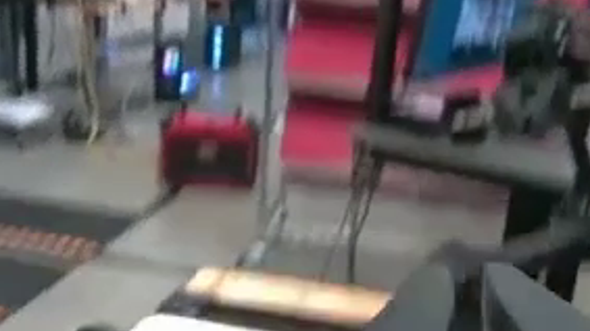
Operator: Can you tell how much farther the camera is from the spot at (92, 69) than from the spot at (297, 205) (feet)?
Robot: Around 5.6 ft.
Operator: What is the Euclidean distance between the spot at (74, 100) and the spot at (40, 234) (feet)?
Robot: Around 6.6 ft.
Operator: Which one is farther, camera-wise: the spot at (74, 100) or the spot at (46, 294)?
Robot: The spot at (74, 100).
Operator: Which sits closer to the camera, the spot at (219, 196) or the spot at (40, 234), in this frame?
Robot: The spot at (40, 234).
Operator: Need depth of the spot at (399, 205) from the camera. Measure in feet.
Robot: Around 10.1 ft.
